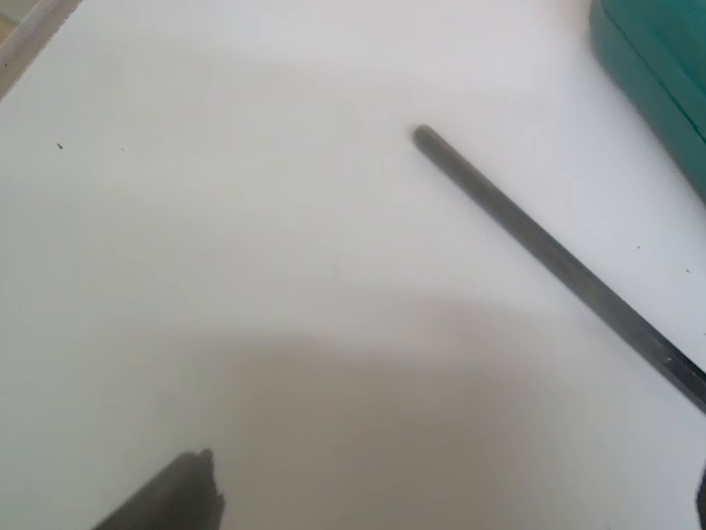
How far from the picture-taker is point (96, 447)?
0.174 metres

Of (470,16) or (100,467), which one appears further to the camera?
(470,16)

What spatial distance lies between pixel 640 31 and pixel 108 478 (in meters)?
0.226

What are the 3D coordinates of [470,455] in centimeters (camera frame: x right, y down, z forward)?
(3.6, 5.3, 15.3)

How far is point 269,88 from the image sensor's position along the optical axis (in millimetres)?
226

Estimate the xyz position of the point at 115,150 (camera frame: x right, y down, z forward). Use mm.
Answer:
(-93, -45, 223)

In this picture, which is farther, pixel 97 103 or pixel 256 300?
pixel 97 103

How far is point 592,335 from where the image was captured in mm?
159

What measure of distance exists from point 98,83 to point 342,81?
10.9 cm

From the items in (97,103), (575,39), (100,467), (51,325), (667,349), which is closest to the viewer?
(667,349)

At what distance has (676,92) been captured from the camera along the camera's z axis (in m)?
0.159

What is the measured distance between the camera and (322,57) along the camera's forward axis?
0.230 metres

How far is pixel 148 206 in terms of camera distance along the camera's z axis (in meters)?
0.208

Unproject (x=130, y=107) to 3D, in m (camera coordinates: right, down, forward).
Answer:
(-0.093, -0.065, 0.233)

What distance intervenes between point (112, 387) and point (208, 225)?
5.6 centimetres

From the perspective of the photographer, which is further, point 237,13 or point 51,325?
point 237,13

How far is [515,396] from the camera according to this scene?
0.513 feet

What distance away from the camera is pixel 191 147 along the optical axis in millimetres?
217

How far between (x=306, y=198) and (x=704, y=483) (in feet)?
0.500

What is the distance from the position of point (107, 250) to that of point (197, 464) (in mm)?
122

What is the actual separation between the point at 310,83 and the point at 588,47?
0.131m

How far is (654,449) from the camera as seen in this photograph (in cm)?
14.2

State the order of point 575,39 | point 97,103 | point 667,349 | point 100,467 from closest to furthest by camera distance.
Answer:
point 667,349 < point 100,467 < point 575,39 < point 97,103
